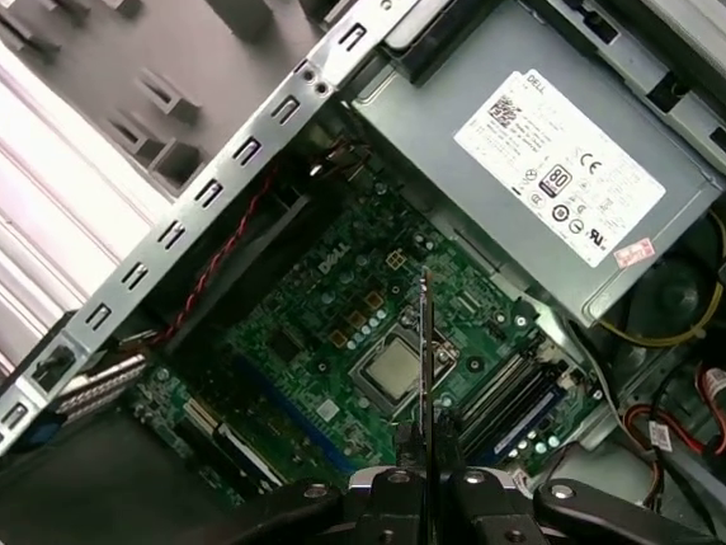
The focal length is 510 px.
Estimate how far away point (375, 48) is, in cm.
19.5
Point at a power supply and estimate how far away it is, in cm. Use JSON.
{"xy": [547, 177], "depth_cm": 20.2}
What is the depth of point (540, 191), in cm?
20.2
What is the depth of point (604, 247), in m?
0.201
